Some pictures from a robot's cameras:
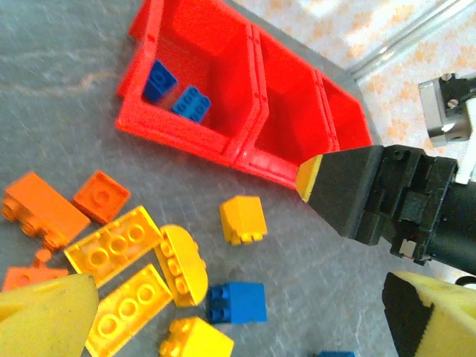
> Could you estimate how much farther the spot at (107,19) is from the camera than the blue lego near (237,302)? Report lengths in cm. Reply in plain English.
Around 7.7 centimetres deeper.
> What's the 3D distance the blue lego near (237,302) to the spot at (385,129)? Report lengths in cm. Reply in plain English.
Close to 68.6 centimetres.
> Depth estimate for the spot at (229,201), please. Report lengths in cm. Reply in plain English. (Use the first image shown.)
Depth: 29.7 centimetres.
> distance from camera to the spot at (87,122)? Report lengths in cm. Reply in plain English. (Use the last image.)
It's roughly 25.5 centimetres from the lens.
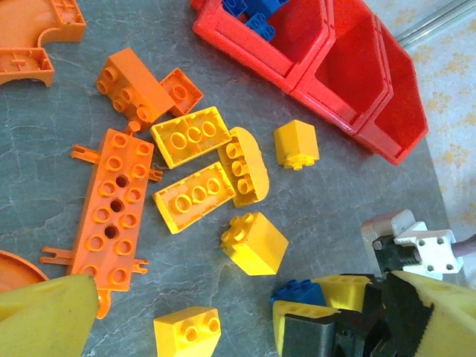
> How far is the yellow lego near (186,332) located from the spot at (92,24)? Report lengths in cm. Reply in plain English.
They're about 22.5 centimetres apart.
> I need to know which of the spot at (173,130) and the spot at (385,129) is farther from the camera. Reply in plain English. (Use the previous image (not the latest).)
It's the spot at (385,129).
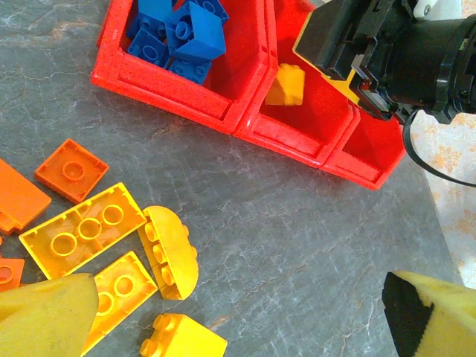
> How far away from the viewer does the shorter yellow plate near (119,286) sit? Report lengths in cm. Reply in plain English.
18.6 centimetres.
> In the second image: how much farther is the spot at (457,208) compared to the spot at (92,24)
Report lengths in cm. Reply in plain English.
Approximately 43.1 centimetres.
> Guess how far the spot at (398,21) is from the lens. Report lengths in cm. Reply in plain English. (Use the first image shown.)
Approximately 68.9 centimetres.
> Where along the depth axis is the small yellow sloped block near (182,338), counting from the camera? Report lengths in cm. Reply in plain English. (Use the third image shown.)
It's 17.7 centimetres away.
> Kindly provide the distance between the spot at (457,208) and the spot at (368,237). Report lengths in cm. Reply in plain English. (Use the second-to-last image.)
Roughly 61.9 centimetres in a straight line.
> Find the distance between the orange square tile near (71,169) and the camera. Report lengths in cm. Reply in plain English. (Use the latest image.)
The camera is 19.1 centimetres from the orange square tile near (71,169).
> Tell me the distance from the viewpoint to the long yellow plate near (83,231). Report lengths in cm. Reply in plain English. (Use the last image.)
17.5 centimetres or so.
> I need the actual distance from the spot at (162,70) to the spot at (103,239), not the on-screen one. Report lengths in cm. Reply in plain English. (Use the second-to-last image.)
15.2 centimetres
